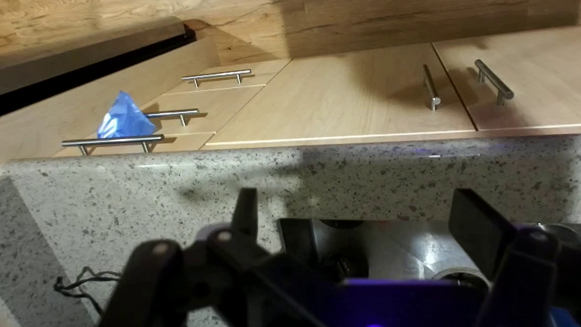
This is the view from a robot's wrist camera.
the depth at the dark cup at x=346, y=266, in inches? Roughly 23.4 in.
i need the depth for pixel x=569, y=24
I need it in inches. Estimated at 40.2 in.
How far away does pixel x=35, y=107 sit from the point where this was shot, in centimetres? Roughly 62.9 cm from the viewpoint.
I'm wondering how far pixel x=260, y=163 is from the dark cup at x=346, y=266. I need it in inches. 10.3 in or so.
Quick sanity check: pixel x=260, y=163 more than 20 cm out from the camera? Yes.
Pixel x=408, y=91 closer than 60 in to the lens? Yes.
